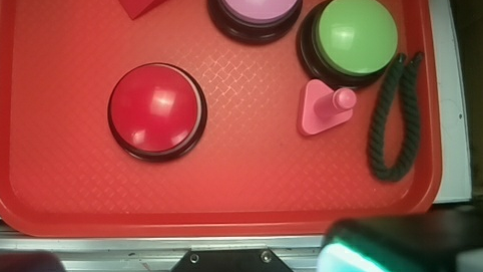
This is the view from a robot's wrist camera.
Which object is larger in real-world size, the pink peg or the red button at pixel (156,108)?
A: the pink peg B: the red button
B
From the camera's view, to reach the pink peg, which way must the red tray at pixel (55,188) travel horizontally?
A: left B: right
B
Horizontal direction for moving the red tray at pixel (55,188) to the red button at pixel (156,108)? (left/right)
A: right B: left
A
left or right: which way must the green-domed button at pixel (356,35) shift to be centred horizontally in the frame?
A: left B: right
A
